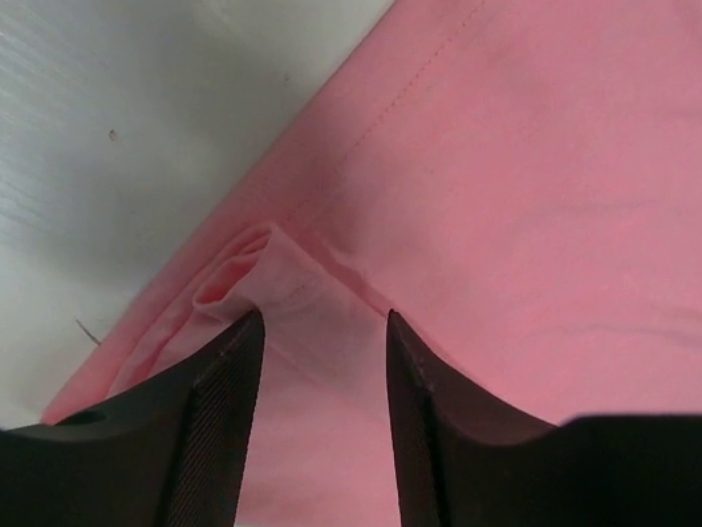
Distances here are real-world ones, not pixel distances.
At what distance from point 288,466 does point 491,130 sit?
14.2 centimetres

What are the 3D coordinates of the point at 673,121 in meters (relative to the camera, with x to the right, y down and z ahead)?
(0.114, -0.050, 0.184)

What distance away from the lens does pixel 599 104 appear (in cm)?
16.8

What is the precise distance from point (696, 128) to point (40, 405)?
238 mm

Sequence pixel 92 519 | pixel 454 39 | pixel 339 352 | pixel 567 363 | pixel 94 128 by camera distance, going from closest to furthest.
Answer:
1. pixel 92 519
2. pixel 94 128
3. pixel 454 39
4. pixel 339 352
5. pixel 567 363

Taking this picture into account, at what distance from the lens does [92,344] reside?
14.5cm

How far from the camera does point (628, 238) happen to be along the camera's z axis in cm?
20.6

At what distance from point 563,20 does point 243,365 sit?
13.0 cm

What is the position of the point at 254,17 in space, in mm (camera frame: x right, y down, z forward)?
(-22, -57, 119)

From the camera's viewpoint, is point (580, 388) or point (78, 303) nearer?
point (78, 303)

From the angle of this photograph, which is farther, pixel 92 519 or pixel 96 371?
pixel 96 371

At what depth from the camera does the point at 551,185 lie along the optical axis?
0.583 ft

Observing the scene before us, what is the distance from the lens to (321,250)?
0.157m

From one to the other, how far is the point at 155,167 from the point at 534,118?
11.2 centimetres

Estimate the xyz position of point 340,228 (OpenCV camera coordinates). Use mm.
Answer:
(-3, -10, 156)

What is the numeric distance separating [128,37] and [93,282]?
0.205ft

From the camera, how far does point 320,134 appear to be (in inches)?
5.48

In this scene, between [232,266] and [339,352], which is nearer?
[232,266]

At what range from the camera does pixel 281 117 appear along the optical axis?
0.437 feet

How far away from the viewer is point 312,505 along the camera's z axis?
21.7cm

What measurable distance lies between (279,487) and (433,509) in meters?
0.149

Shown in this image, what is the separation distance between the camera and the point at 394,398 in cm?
11.8

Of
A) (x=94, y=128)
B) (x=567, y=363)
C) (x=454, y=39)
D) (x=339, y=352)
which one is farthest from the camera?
(x=567, y=363)
